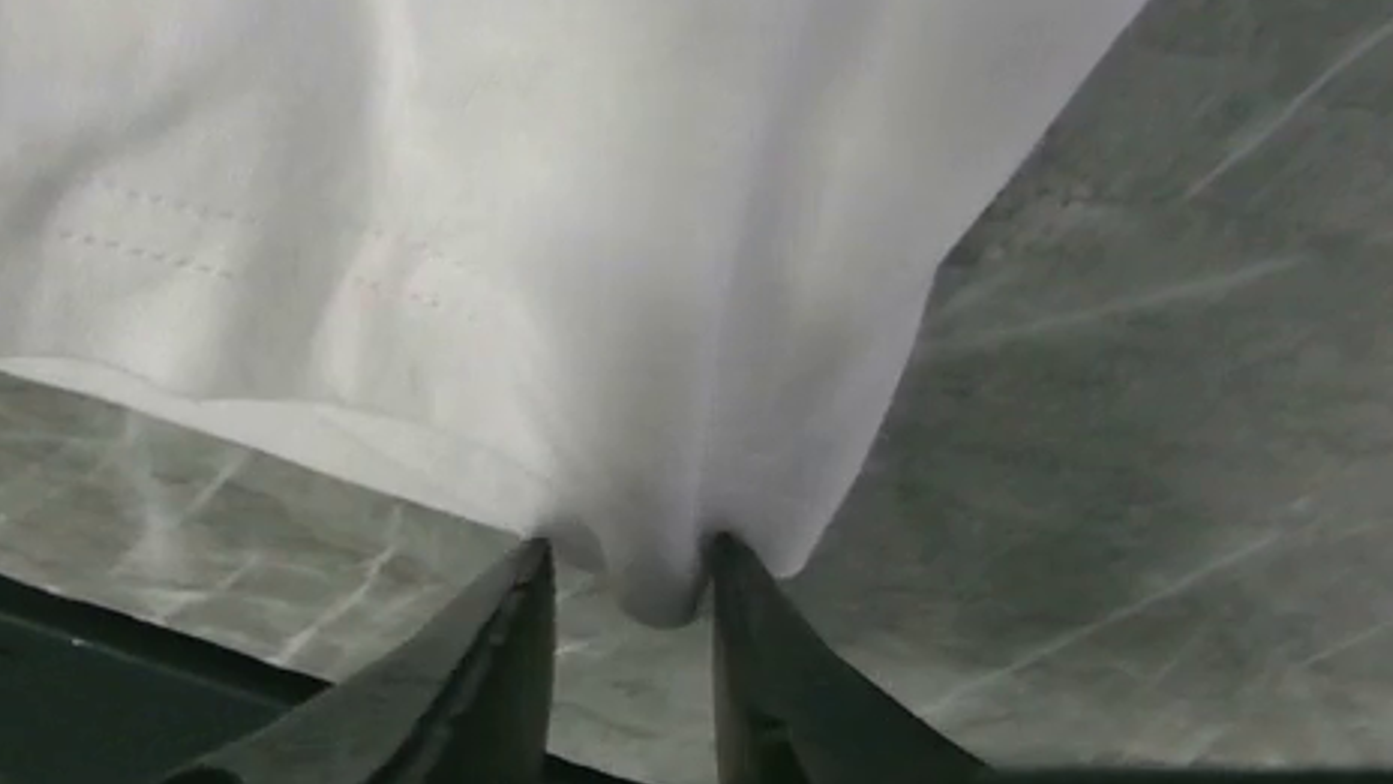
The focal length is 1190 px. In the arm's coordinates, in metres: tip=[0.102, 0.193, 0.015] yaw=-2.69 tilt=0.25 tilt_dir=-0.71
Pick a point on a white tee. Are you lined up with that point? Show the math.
White tee: at (472, 112)
Going straight down, the gripper lands at: (629, 569)
Error right in the image ≈ -0.012 m
Error up in the image ≈ 0.062 m
Image right, in the arm's axes = (cos(yaw), sin(yaw)) = (cos(-2.69), sin(-2.69)) = (-0.900, -0.436)
Image up, in the arm's axes = (-sin(yaw), cos(yaw)) = (0.436, -0.900)
Move = error right · image right + error up · image up = -0.012 · (-0.900, -0.436) + 0.062 · (0.436, -0.900) = (0.038, -0.051) m
New position = tip + move = (0.102, 0.193) + (0.038, -0.051) = (0.140, 0.142) m
Length of the move = √(0.038² + (-0.051)²) = 0.064 m
Lined up (within 0.02 m)? 0.064 ≥ 0.02, so no
